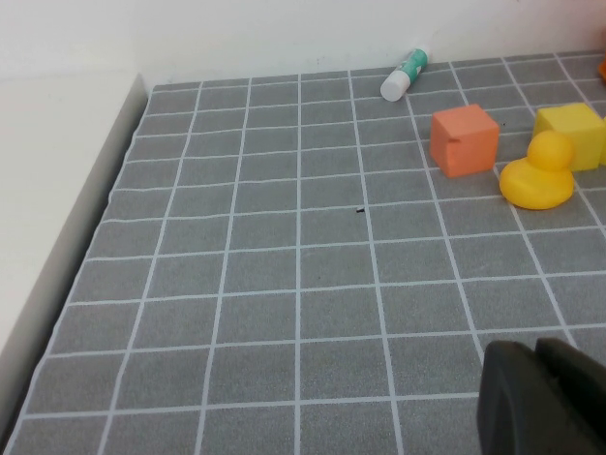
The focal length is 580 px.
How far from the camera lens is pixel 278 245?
16.52 inches

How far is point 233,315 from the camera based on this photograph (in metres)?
0.371

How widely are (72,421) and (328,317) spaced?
15.7 centimetres

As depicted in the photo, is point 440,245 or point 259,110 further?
point 259,110

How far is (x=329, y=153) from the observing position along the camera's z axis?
0.511 m

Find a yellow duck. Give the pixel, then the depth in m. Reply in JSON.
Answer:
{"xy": [538, 171], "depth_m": 0.415}

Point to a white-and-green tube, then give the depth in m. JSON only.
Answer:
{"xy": [406, 73], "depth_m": 0.580}

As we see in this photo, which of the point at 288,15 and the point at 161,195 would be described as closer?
the point at 161,195

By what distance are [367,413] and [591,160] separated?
272mm

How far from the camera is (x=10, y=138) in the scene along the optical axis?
0.564m

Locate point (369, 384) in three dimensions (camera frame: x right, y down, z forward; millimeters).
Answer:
(36, 86, 321)

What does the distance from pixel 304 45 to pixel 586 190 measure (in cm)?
32.6

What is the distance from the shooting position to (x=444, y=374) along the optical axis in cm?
32.2

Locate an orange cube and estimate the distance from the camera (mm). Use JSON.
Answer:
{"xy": [464, 141], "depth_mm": 443}

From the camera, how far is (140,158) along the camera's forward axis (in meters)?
0.536

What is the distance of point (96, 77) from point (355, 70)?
0.287m

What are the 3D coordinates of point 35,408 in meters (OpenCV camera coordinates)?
(-0.152, 0.103, 0.332)

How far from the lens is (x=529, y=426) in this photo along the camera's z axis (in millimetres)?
80

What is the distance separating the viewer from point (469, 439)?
291 millimetres

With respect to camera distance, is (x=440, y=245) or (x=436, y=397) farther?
(x=440, y=245)
